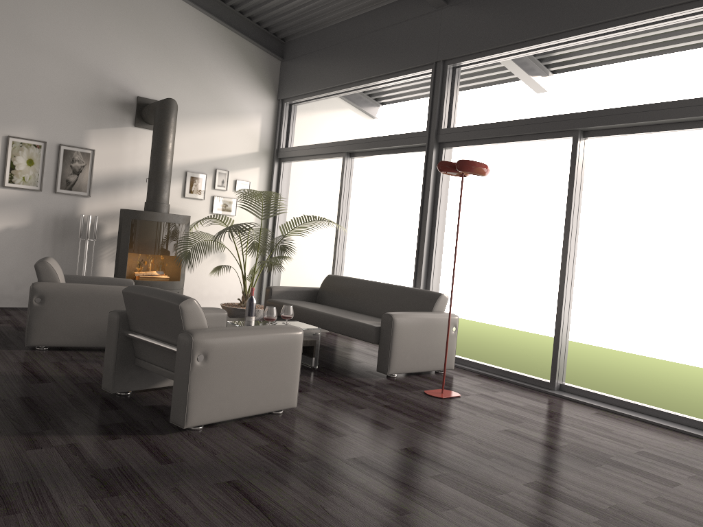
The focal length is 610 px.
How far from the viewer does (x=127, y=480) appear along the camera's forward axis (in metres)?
2.58

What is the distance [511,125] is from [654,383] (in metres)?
2.90

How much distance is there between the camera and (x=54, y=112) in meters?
7.07

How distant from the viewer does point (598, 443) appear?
3.77 meters

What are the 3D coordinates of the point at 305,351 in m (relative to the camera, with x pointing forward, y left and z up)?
(5.22, 0.40, -0.96)

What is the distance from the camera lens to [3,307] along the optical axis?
22.4 ft

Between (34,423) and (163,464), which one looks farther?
(34,423)

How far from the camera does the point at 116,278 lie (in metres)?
5.83

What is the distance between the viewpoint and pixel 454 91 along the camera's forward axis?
20.9 ft

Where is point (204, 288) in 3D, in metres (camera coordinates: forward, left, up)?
(8.34, 2.02, -0.67)

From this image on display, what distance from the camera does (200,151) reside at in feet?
26.9

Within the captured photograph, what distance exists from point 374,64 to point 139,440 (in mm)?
5304

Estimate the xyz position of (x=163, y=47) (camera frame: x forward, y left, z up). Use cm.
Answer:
(782, 241, 247)

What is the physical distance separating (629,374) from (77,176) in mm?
6596

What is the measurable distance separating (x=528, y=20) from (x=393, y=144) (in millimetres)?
1998

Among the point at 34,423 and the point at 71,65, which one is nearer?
the point at 34,423

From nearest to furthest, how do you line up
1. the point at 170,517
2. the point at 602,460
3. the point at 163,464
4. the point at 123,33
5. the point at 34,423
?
the point at 170,517 < the point at 163,464 < the point at 34,423 < the point at 602,460 < the point at 123,33

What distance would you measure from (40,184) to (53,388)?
3.92m

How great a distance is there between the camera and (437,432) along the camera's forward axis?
3.68 metres

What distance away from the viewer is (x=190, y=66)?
317 inches

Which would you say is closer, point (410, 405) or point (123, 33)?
point (410, 405)

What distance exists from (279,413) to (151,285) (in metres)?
3.93

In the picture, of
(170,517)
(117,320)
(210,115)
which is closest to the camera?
(170,517)
